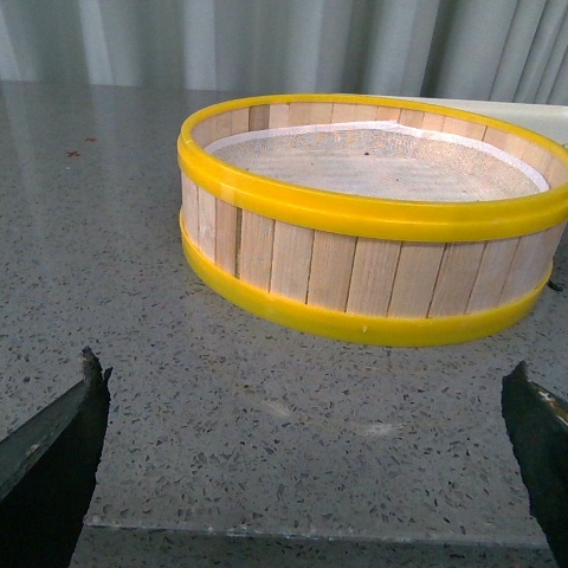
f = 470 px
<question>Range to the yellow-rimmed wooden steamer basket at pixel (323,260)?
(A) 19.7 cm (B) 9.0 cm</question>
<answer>A</answer>
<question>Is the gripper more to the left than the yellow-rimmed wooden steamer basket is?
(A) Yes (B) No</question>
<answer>A</answer>
